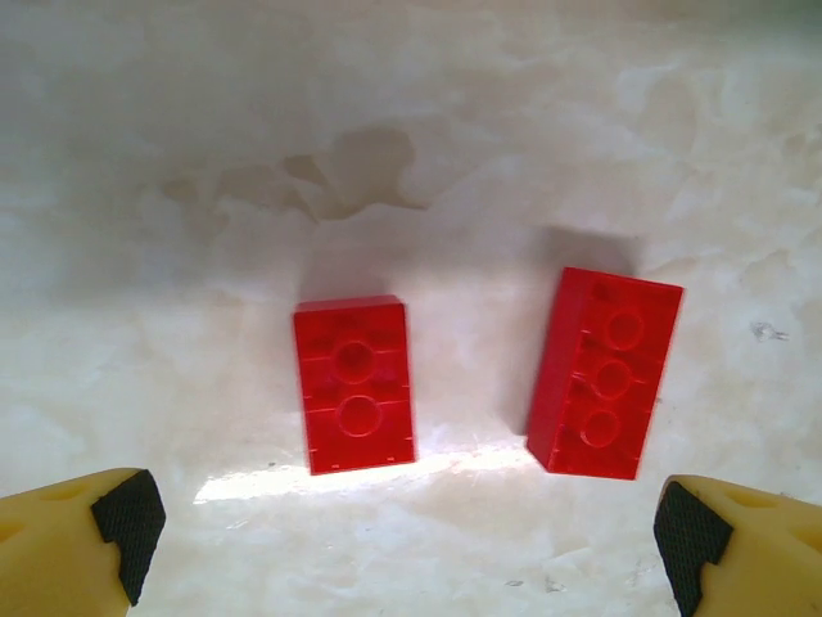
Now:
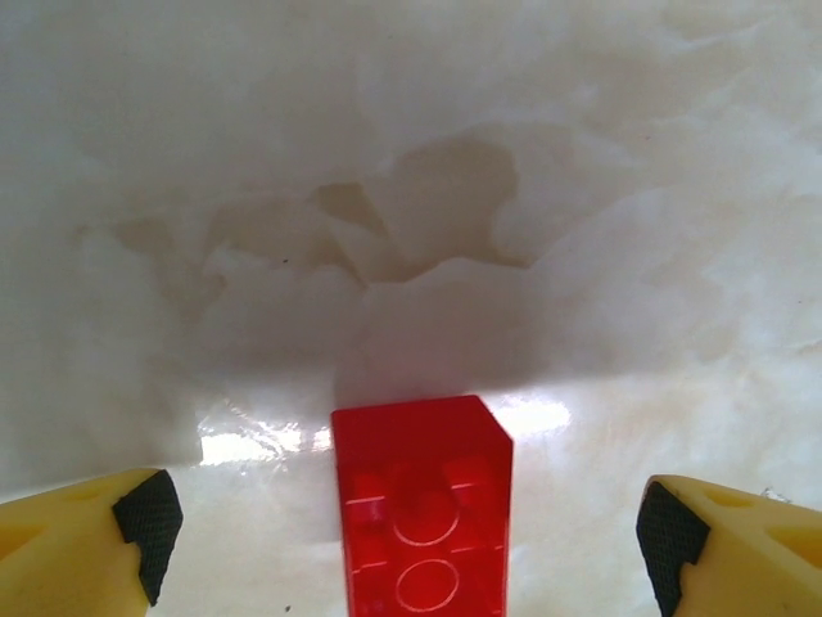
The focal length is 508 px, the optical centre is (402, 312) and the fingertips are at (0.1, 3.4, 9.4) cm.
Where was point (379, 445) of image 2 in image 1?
[320, 311]
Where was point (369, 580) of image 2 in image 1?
[320, 421]
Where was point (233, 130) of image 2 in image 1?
[232, 123]
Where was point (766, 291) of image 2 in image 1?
[607, 226]
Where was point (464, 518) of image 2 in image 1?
[381, 364]
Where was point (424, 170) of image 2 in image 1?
[352, 146]
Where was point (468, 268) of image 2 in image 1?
[384, 210]
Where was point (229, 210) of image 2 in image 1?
[230, 173]
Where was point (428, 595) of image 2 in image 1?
[361, 425]
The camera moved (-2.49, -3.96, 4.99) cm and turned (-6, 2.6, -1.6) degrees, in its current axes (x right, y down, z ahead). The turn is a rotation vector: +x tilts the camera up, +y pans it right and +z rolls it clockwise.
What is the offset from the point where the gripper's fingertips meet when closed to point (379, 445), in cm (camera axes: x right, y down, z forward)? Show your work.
Match in image 1: (320, 311)
Lens distortion: small
Corrected for the turn = (320, 311) rotated by (6, -2.6, 1.6) degrees = (296, 255)
Disparity in y = 255 - 445 = -190 px
Pixels from centre = 255 - 312 = -57 px
Depth = (focal length * move down - pixels from centre * move ahead) / disparity = (508 * (-3.96) - (-57) * 4.99) / (-190) = (-2011.68 - (-284.43)) / (-190) = -1727.25 / (-190) = 9.1 cm
Right of the camera = (x - centre x) * depth / focal length = (379 - 402) * 9.1 / 508 = -0.4 cm
Down from the camera = (y - centre y) * depth / focal length = (445 - 312) * 9.1 / 508 = 2.4 cm
Offset = (right, down, depth) - fingertips = (-0.4, 2.4, 9.1) - (0.1, 3.4, 9.4) = (-0.5, -1.0, -0.3) cm
Would the fingertips close on that exact spot? maybe
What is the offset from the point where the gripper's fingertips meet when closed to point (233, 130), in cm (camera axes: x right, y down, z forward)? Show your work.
Match in image 1: (232, 123)
Lens distortion: small
Corrected for the turn = (232, 123) rotated by (6, -2.6, 1.6) degrees = (204, 50)
Disparity in y = 50 - 130 = -80 px
Pixels from centre = 50 - 312 = -262 px
Depth = (focal length * move down - pixels from centre * move ahead) / disparity = (508 * (-3.96) - (-262) * 4.99) / (-80) = (-2011.68 - (-1307.38)) / (-80) = -704.3 / (-80) = 8.8 cm
Right of the camera = (x - centre x) * depth / focal length = (233 - 402) * 8.8 / 508 = -2.9 cm
Down from the camera = (y - centre y) * depth / focal length = (130 - 312) * 8.8 / 508 = -3.2 cm
Offset = (right, down, depth) - fingertips = (-2.9, -3.2, 8.8) - (0.1, 3.4, 9.4) = (-3.0, -6.6, -0.6) cm
Would the fingertips close on that exact spot? no
